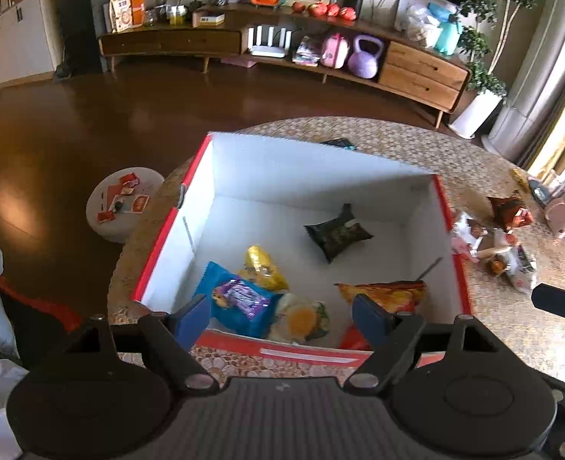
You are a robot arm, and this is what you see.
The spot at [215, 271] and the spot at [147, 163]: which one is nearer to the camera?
The spot at [215, 271].
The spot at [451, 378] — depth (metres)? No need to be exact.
0.05 m.
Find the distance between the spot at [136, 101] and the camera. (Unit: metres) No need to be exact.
1.42 m.
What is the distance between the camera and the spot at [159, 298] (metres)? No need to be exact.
0.23 m.
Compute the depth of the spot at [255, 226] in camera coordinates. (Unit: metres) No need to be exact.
0.36 m.
